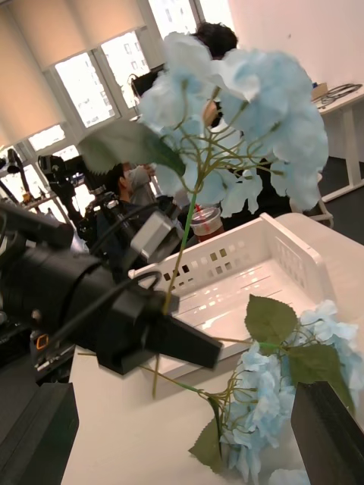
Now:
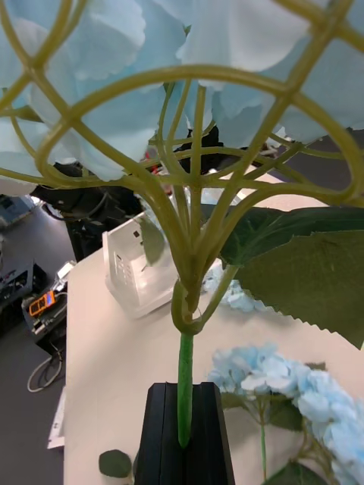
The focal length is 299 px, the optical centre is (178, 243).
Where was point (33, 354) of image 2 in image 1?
[31, 393]
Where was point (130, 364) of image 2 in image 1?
[141, 449]
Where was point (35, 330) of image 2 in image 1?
[38, 366]
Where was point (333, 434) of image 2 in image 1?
out of view
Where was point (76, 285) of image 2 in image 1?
hidden
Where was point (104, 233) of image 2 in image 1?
[130, 272]
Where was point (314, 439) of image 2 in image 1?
out of view
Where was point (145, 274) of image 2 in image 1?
hidden
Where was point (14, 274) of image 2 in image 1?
hidden
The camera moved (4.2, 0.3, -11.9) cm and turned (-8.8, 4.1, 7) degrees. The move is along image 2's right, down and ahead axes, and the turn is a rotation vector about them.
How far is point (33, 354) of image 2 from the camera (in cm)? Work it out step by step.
Same point in image 1: (31, 393)
Lens distortion: small
With the camera's turn undone = (31, 393) rotated by (8.8, -4.1, -7) degrees = (31, 360)
Shift in y = 360 - 354 = 6 px, too small to triangulate
Estimated depth ≈ 201.7 cm
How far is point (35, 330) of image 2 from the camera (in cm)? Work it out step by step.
Same point in image 1: (38, 366)
Lens distortion: small
With the camera's turn undone = (38, 366) rotated by (8.8, -4.1, -7) degrees = (33, 335)
Shift in y = 335 - 330 = 5 px, too small to triangulate
Estimated depth ≈ 189.5 cm
